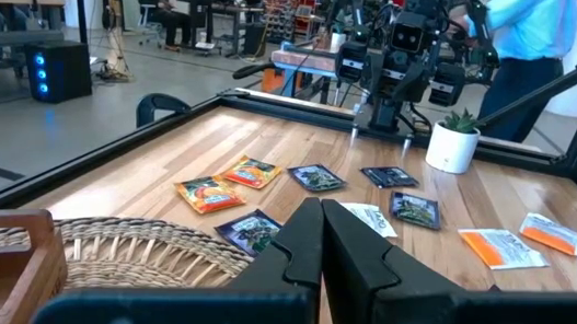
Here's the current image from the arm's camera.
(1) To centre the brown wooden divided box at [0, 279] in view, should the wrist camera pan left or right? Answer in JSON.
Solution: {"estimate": "left"}
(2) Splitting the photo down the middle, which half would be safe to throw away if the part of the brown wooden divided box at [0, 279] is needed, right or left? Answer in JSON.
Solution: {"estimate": "right"}
